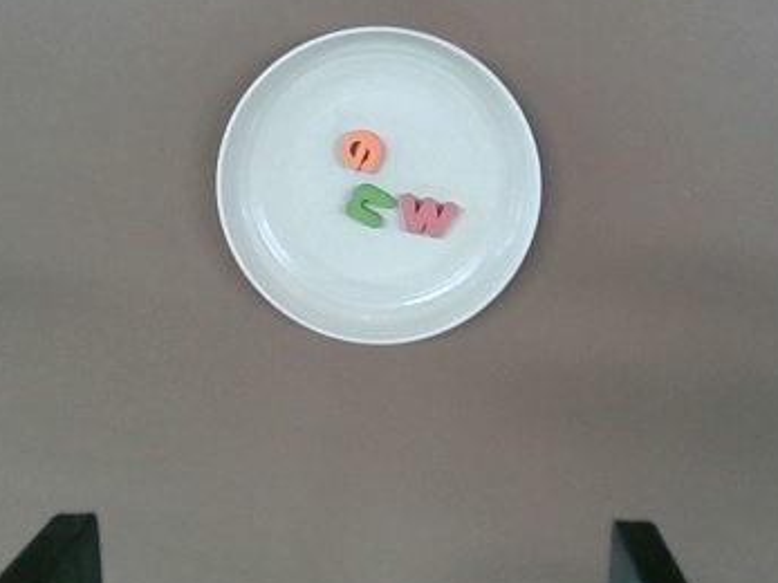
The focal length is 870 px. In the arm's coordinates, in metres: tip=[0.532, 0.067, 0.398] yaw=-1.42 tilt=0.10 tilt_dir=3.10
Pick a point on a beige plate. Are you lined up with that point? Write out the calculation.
Beige plate: at (292, 267)
Where the gripper would land: (408, 185)
Offset right in the image: about -0.076 m
Offset up in the image: about -0.052 m
Image right, in the arm's axes = (cos(yaw), sin(yaw)) = (cos(-1.42), sin(-1.42)) = (0.150, -0.989)
Image up, in the arm's axes = (-sin(yaw), cos(yaw)) = (0.989, 0.150)
Move = offset right * image right + offset up * image up = -0.076 * (0.150, -0.989) + (-0.052) * (0.989, 0.150) = (-0.063, 0.067) m
Target = tip + move = (0.532, 0.067) + (-0.063, 0.067) = (0.469, 0.134) m
Length of the move = sqrt((-0.063)^2 + 0.067^2) = 0.092 m
Lined up (within 0.02 m)? 0.092 >= 0.02, so no
